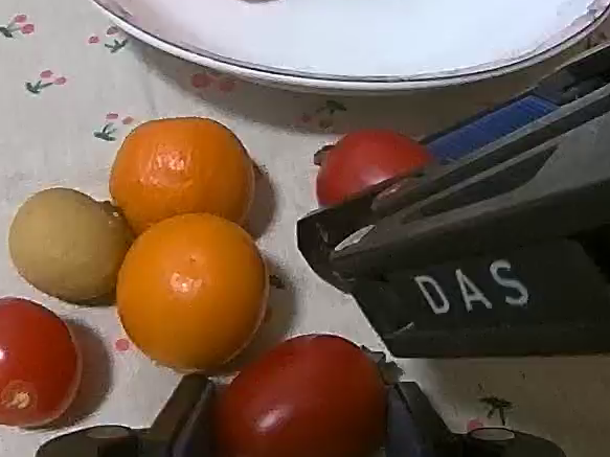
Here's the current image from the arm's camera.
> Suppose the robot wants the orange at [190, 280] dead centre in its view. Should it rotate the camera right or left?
Left
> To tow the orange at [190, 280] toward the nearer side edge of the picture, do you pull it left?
Yes
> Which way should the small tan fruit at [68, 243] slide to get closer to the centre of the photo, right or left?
Right
